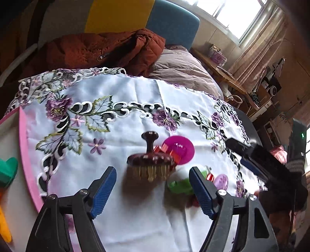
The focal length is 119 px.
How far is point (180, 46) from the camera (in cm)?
63.5
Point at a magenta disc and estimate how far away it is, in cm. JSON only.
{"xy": [179, 149], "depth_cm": 18.9}
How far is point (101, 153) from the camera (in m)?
0.168
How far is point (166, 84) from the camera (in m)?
0.337
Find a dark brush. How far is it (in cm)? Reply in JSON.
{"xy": [150, 165], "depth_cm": 13.6}
